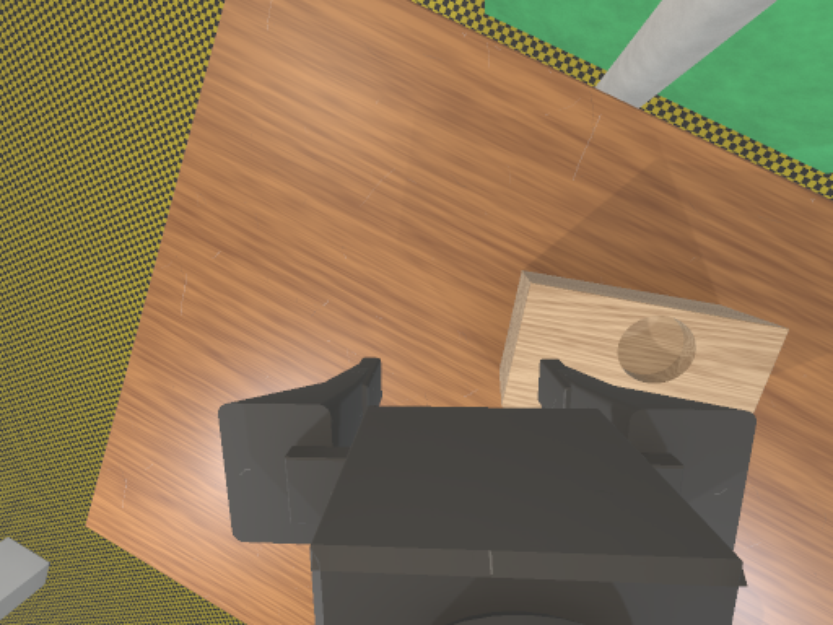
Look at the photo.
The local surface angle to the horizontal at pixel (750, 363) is 0°.
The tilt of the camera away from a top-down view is 17°.
